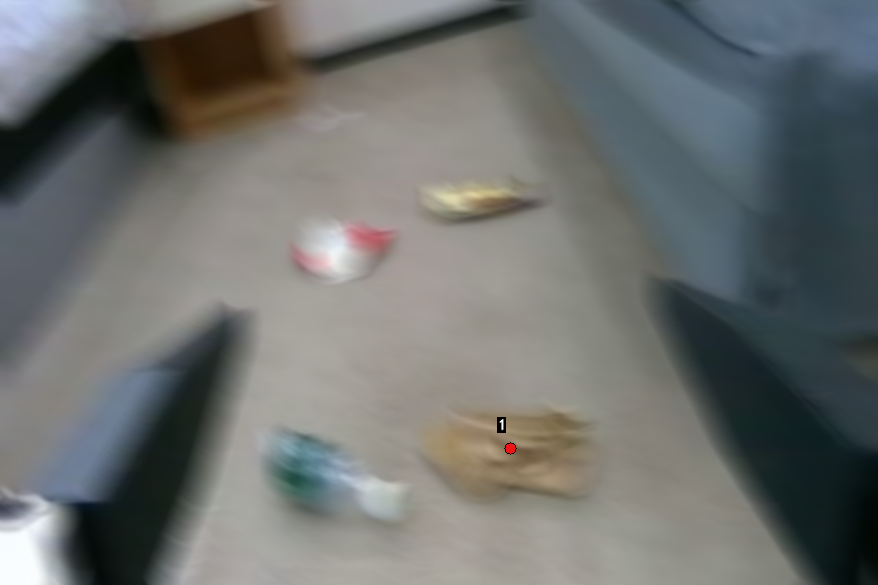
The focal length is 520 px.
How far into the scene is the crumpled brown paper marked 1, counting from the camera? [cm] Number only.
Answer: 59.9
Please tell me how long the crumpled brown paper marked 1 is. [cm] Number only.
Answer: 17.8
